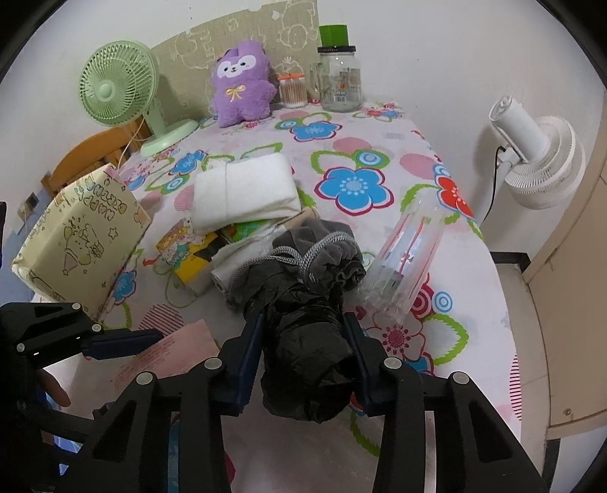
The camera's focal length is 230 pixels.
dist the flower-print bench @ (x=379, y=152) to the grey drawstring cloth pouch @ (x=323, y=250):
21 cm.
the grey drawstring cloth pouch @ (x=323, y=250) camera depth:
14 cm.
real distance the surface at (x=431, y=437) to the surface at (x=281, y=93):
60 cm.
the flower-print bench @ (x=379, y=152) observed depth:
27 cm.
